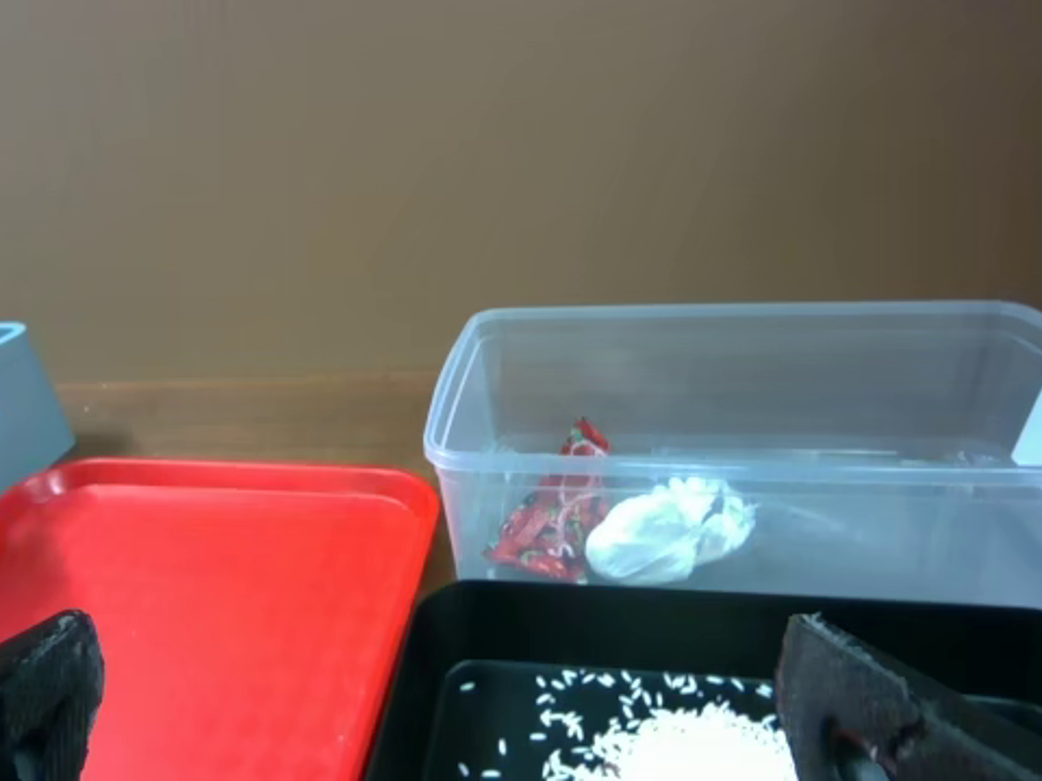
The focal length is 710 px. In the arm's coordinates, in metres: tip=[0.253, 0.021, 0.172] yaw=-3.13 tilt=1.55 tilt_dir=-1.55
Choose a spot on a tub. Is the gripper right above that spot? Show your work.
Tub: at (769, 356)
Spot straight below the gripper: below the picture
Offset right in the picture ~ 0.188 m
Offset up in the picture ~ 0.321 m
Picture right, in the arm's axes = (cos(yaw), sin(yaw)) = (cos(-3.13), sin(-3.13)) = (-1.000, -0.012)
Picture up, in the arm's axes = (-sin(yaw), cos(yaw)) = (0.012, -1.000)
Move = offset right * picture right + offset up * picture up = 0.188 * (-1.000, -0.012) + 0.321 * (0.012, -1.000) = (-0.184, -0.323) m
Target = tip + move = (0.253, 0.021) + (-0.184, -0.323) = (0.069, -0.302) m
Distance to move = sqrt((-0.184)**2 + (-0.323)**2) = 0.372 m
Lined up (within 0.02 m)? 0.372 >= 0.02, so no
